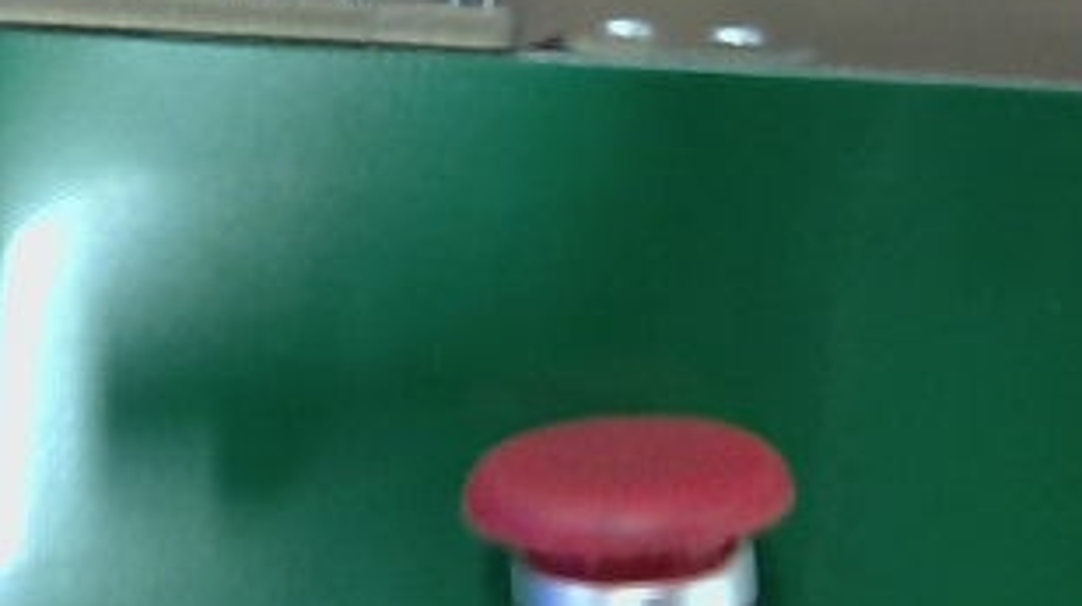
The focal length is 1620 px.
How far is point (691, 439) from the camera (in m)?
0.215
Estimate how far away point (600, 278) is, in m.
0.214
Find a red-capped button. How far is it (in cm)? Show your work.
Pixel: (618, 499)
Opposite edges: (467, 499), (793, 499)
Size in the image = 793 - 467 = 326 px
True size ≈ 4.3 cm
Depth = focal length * true size / size in the image = 1620 * 4.3 / 326 = 21.4 cm
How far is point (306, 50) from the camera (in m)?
0.210
